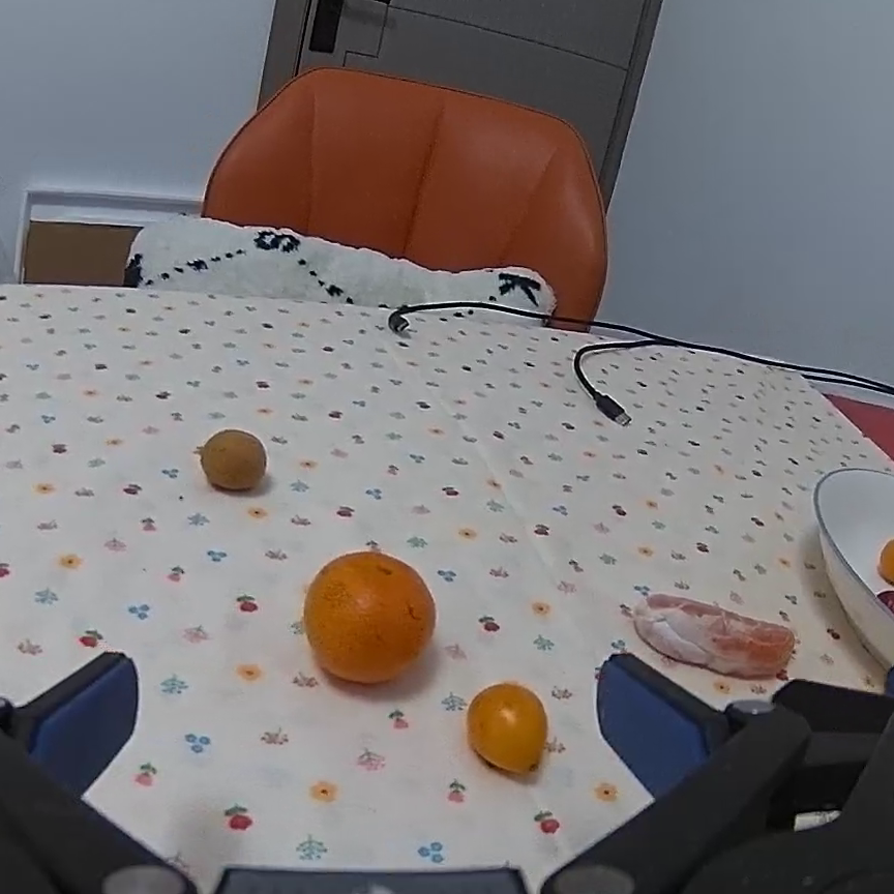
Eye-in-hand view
Input: Width of the large orange @ (369,612) please.
Output: approx. 3.9 centimetres
Input: Width of the round orange @ (508,715) please.
Output: approx. 2.5 centimetres
Input: Distance of the large orange @ (369,612) relative to the plate @ (864,509)?
Output: approx. 31.8 centimetres
Input: For this photo, is the plate @ (864,509) or the round orange @ (508,715) closer to the camera?
Output: the round orange
